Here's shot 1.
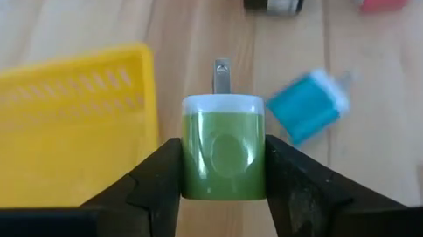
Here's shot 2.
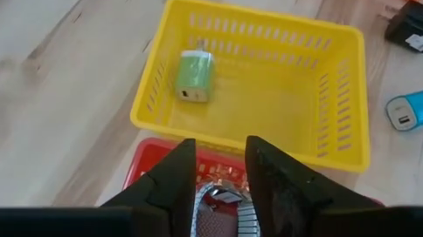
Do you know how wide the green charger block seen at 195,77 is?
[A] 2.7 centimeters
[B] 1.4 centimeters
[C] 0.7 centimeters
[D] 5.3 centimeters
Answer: A
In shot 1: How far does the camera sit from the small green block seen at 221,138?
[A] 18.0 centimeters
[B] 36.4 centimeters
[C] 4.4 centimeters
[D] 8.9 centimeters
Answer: D
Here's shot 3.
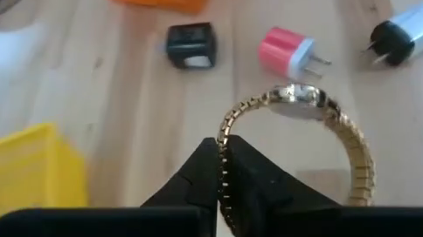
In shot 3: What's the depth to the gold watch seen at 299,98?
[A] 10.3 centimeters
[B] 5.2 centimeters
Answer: A
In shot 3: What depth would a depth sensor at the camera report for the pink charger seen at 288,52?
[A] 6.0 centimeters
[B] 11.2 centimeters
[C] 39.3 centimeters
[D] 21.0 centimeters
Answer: D
